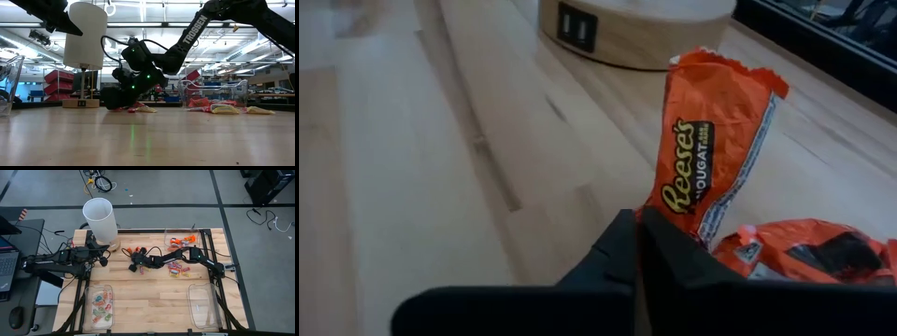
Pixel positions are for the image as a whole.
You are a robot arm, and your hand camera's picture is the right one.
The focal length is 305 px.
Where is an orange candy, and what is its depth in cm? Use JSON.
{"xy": [705, 153], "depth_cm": 9.5}
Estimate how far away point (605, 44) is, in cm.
18.0
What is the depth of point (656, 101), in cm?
17.1
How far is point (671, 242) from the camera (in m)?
0.077
